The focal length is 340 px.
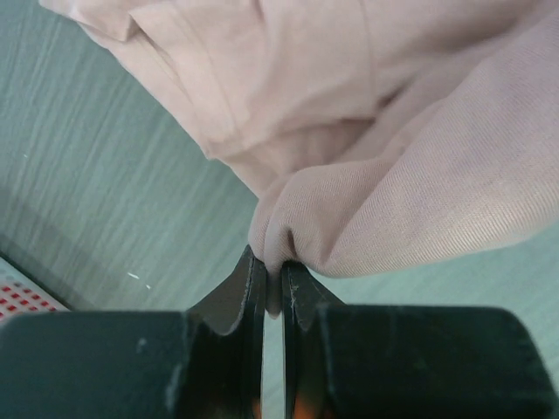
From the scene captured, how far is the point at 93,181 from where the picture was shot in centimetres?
30.1

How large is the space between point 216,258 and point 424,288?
0.558 ft

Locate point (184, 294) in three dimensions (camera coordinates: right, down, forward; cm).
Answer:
(-8.8, 7.7, 31.6)

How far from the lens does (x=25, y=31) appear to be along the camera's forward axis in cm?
27.3

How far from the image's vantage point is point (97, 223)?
0.315 meters

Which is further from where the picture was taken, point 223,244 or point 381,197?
point 223,244

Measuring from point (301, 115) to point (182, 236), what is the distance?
0.486 feet

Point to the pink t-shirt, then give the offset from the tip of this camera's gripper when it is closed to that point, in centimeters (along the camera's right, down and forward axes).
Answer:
(419,175), offset (5.6, -3.2, -2.0)

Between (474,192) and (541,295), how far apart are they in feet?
0.600

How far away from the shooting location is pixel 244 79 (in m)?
0.231

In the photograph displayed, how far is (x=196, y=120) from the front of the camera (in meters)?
0.246

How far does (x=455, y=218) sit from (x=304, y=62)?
14.6cm

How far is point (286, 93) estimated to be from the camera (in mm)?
226

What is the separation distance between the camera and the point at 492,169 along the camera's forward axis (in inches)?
4.81

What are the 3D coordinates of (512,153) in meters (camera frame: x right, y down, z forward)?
(0.083, -0.021, 0.122)

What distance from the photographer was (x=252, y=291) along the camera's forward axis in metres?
0.094

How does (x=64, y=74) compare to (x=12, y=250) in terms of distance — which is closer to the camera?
(x=64, y=74)

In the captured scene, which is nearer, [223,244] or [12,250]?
[223,244]
